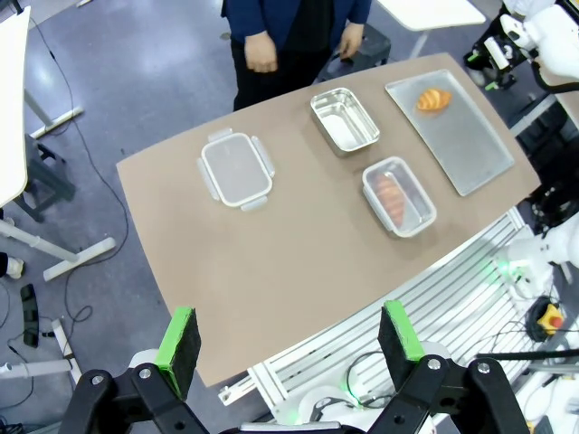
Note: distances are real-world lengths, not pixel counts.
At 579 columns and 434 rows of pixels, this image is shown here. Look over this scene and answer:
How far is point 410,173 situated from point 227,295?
1.722ft

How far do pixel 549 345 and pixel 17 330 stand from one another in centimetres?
258.8

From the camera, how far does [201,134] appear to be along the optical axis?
0.82m

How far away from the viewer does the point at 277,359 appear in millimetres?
798

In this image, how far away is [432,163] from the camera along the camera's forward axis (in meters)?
0.86

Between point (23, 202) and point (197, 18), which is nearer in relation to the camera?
point (23, 202)

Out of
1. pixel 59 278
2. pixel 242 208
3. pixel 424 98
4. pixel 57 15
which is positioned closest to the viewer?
pixel 242 208

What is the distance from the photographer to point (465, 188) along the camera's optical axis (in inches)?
33.32

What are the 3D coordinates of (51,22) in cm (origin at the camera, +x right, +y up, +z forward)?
(-227.2, 190.7, 209.1)

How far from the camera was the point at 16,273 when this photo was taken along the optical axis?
1427 mm

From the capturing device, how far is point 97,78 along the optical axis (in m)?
1.90

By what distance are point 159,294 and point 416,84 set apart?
1.46m

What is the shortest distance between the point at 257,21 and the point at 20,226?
187.1 centimetres

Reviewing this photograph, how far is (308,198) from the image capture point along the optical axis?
789 mm

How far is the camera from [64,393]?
1.31m

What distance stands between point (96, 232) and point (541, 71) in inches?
79.62

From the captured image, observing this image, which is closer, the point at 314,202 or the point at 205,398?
the point at 314,202

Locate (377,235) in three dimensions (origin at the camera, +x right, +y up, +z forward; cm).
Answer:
(21.4, -3.3, 77.8)

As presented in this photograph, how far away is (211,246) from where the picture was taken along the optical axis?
2.399ft

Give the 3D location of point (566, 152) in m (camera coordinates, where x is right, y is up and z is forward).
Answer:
(1.883, 0.473, 1.616)

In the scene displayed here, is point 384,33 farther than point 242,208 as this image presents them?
Yes

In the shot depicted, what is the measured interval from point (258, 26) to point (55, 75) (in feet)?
7.10

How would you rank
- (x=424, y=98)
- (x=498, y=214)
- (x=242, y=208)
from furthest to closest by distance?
(x=424, y=98) → (x=498, y=214) → (x=242, y=208)
